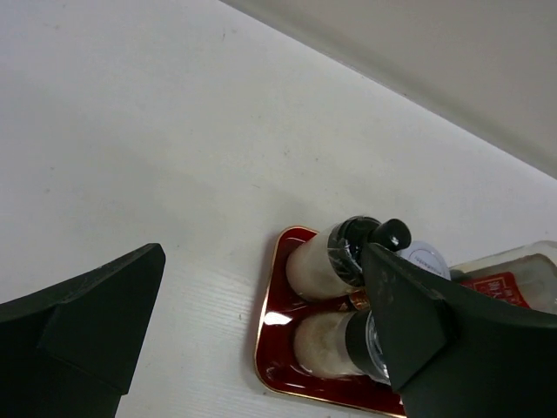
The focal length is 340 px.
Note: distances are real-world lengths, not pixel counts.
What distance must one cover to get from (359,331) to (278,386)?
0.121 meters

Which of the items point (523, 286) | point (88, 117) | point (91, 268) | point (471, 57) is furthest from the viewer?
point (471, 57)

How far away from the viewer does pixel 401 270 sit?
107 millimetres

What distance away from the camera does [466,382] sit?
2.80 inches

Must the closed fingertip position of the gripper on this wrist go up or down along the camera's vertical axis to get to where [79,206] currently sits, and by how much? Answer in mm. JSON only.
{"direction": "up", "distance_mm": 23}

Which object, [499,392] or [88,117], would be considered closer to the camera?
[499,392]

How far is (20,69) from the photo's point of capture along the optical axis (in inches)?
13.61

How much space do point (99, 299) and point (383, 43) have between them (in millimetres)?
568

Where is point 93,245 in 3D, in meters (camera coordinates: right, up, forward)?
(-0.164, -0.029, 0.310)

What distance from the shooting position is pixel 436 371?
0.274 feet

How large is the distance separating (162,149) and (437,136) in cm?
44.3

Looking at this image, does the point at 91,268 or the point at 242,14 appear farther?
the point at 242,14

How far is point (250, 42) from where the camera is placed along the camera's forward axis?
481 mm

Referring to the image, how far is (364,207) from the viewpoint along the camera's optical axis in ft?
1.460

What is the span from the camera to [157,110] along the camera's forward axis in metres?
0.386

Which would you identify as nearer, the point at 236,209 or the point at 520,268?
the point at 520,268

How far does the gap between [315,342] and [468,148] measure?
18.50 inches

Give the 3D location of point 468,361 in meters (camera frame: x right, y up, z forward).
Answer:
(0.041, -0.031, 0.070)

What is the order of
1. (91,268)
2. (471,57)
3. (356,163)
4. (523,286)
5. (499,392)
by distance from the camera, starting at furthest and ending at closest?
(471,57)
(356,163)
(91,268)
(523,286)
(499,392)

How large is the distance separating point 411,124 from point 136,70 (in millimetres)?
414

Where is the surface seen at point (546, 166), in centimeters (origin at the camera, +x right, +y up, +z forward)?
(53.3, 9.2, 65.3)

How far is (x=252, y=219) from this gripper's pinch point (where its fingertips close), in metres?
0.231

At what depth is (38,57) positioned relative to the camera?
358mm

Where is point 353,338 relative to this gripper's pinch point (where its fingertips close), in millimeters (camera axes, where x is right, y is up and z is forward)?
(64, -74, 97)

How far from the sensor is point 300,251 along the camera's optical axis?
34.1 centimetres

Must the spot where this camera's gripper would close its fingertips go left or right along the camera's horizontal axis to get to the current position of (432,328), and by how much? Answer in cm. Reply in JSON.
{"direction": "right", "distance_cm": 4.5}

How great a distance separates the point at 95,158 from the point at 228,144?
0.144 m
